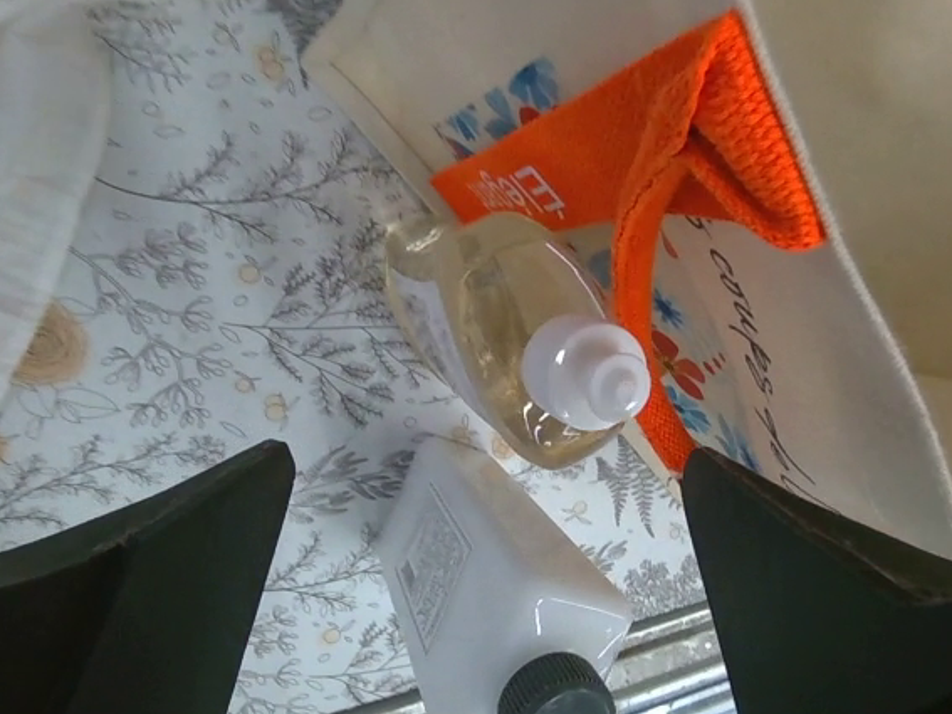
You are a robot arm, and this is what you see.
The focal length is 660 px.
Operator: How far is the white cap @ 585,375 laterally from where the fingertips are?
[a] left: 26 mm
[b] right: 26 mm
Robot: b
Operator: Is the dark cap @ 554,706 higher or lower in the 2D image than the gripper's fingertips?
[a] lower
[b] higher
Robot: a
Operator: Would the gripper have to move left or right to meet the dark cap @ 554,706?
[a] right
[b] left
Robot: a
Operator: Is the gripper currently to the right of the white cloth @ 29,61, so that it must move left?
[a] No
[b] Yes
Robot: b
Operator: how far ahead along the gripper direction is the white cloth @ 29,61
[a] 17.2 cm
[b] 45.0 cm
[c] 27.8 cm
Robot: a
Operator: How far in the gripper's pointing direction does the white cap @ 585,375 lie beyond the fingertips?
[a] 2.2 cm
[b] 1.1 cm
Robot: a
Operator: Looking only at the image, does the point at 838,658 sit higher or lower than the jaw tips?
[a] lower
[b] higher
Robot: a
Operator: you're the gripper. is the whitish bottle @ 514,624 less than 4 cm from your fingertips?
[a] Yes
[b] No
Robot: b
